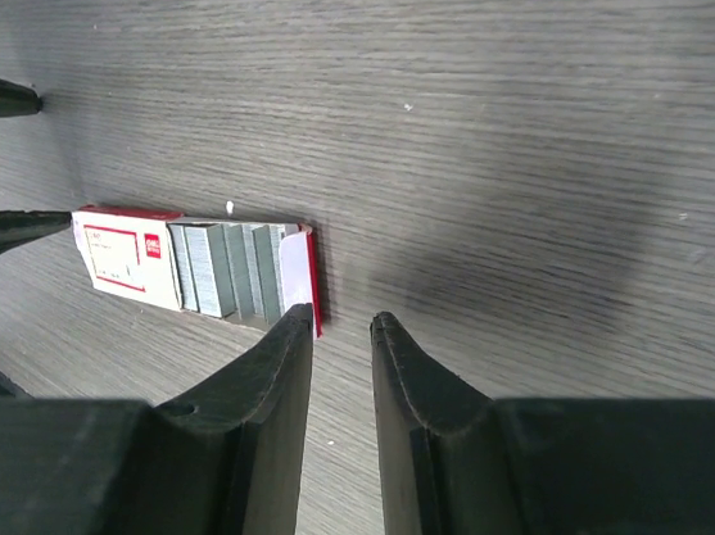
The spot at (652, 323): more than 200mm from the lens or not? No.
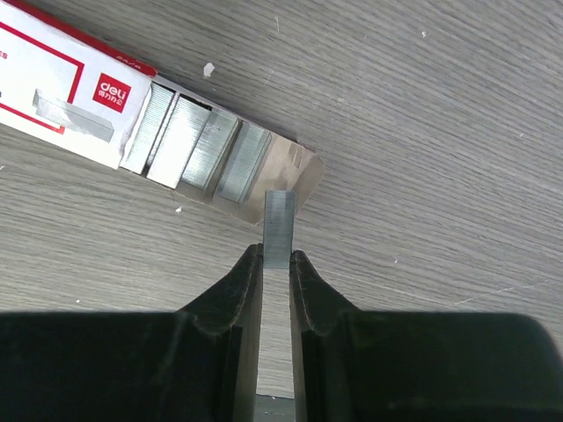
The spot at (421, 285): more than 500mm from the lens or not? No.
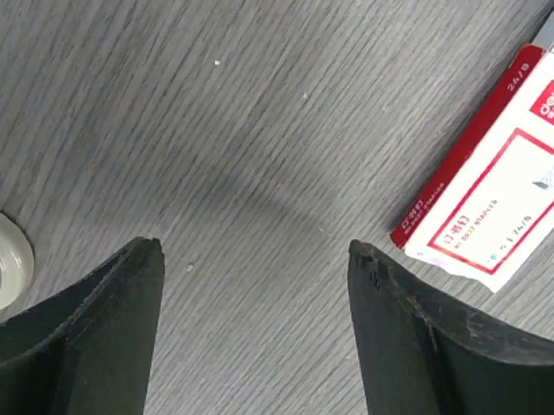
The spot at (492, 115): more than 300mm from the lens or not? No.
